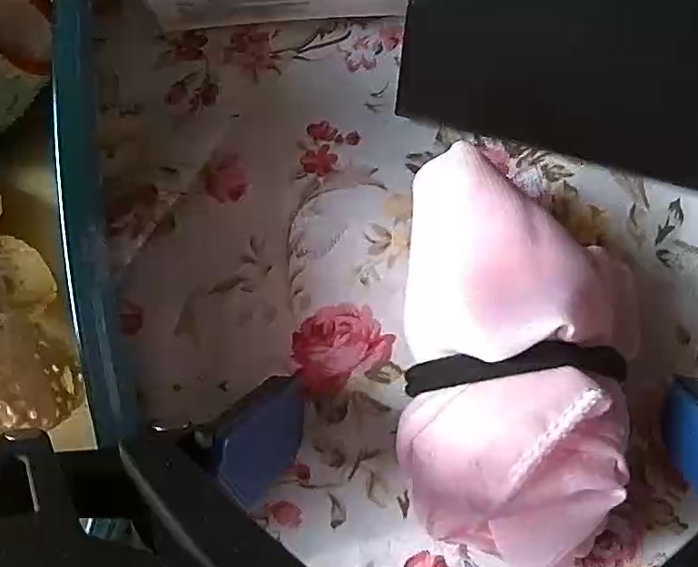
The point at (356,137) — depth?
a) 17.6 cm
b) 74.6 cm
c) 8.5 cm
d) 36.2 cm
a
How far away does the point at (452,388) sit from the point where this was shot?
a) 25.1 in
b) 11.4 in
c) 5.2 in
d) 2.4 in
c
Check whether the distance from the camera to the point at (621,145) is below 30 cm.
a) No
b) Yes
b
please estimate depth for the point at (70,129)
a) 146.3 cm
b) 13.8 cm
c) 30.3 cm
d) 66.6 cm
b
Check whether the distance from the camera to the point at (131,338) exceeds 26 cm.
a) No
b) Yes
a
